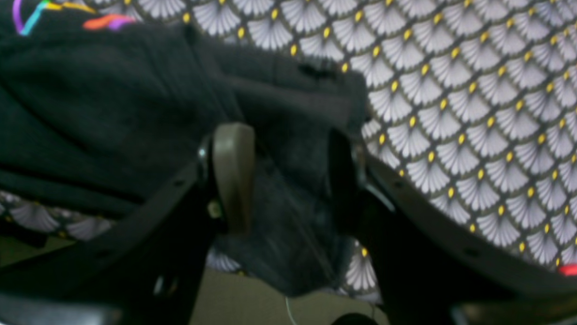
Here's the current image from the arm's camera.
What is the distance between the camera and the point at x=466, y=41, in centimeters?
19.4 centimeters.

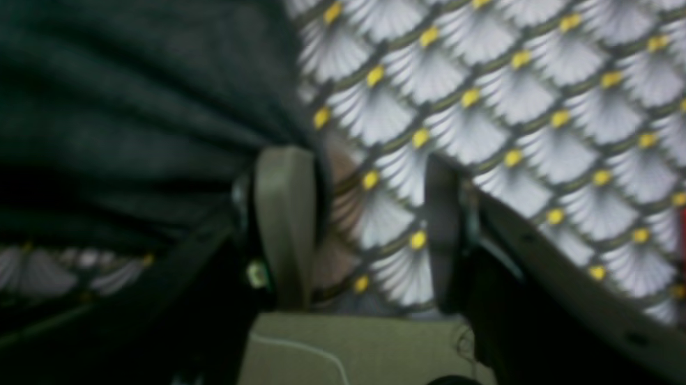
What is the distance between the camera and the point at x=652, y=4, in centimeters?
15.5 centimeters.

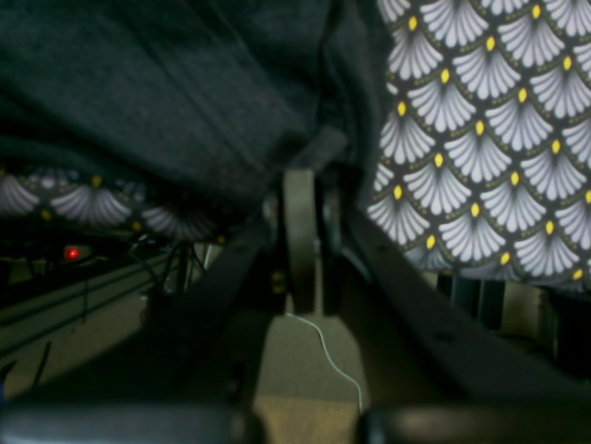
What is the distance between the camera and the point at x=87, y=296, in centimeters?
46.8 centimeters.

